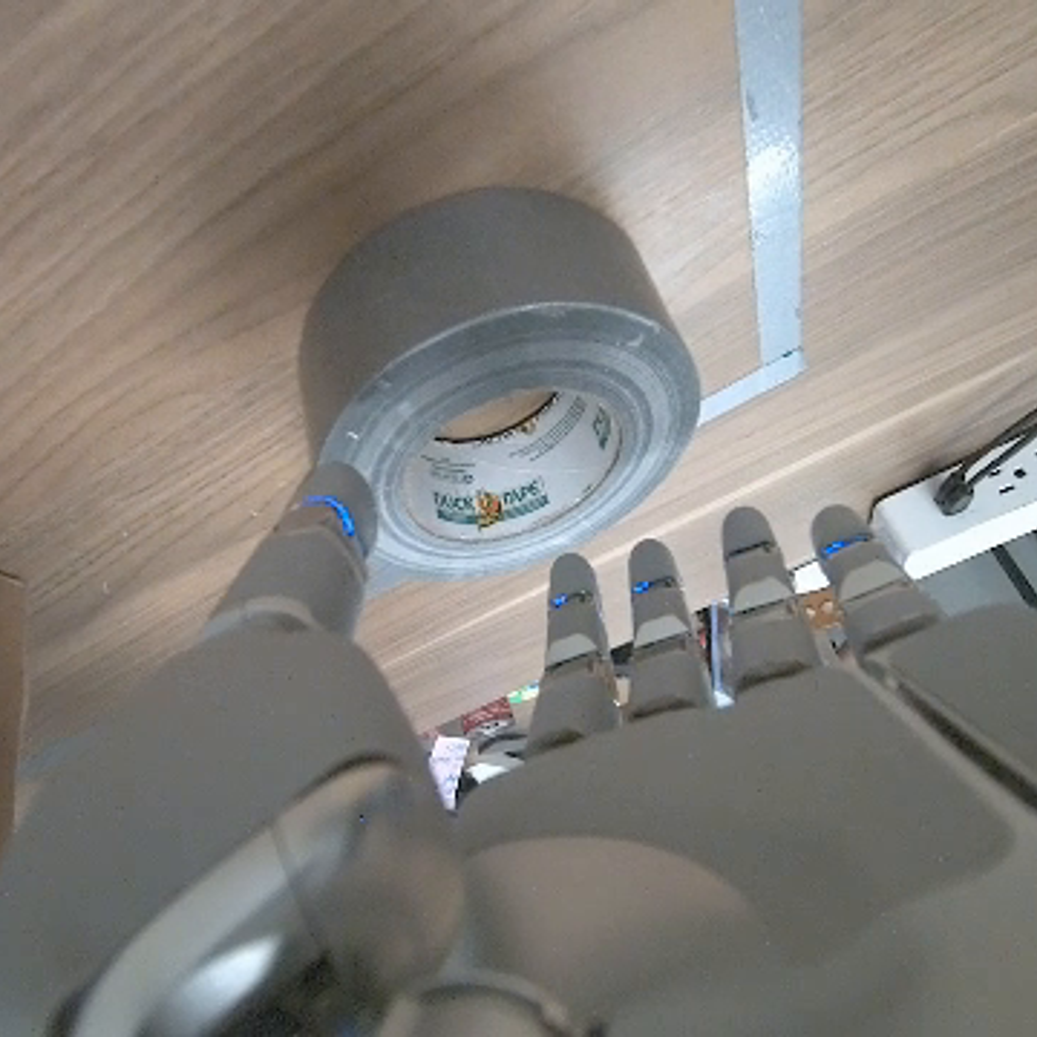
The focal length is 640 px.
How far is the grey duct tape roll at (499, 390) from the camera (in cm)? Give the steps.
Real size ≈ 10.8 cm
Edge pixels: (329, 460), (654, 297)
Size in the image = sqrt((654 - 329)^2 + (460 - 297)^2) = 364 px
Depth = focal length * real size / size in the image = 640 * 10.8 / 364 = 19.0 cm
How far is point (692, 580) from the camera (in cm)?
50.2
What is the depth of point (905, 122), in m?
0.215
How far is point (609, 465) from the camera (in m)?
0.244
